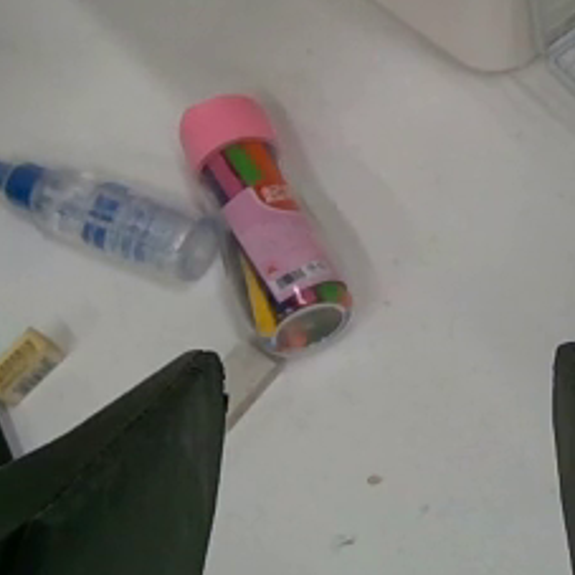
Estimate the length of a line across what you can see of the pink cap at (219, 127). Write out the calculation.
Physical span ≈ 3.9 cm
Endpoints: (183, 142), (263, 110)
Apparent span = √((263 - 183)² + (142 - 110)²) = 86 px
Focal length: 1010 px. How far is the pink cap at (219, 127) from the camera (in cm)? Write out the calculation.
Depth = focal length · physical span / apparent span = 1010 · 3.9 / 86 = 45.8 cm
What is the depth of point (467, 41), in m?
0.474
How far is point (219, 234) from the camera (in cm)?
47.4
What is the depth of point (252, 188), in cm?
43.7
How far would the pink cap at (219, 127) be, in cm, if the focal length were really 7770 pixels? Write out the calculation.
Depth = focal length · physical span / apparent span = 7770 · 3.9 / 86 = 352.4 cm
